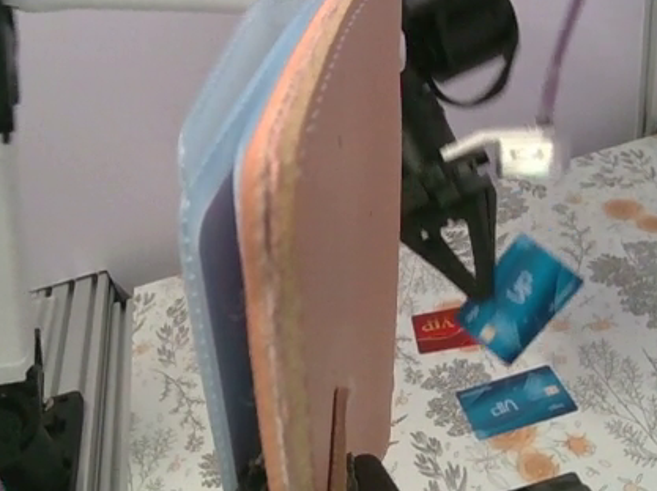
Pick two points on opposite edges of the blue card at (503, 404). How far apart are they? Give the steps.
Real size ≈ 8.5 cm
Edge pixels: (466, 416), (563, 387)
Size in the image = sqrt((563 - 466)^2 + (416 - 387)^2) = 101 px
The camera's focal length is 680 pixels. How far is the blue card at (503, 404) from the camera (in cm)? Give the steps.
Depth = focal length * real size / size in the image = 680 * 8.5 / 101 = 57.2 cm
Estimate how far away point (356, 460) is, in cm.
8.7
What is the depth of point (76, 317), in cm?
78.7
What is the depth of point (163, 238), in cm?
83.8
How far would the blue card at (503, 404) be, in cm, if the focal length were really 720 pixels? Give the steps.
Depth = focal length * real size / size in the image = 720 * 8.5 / 101 = 60.6 cm
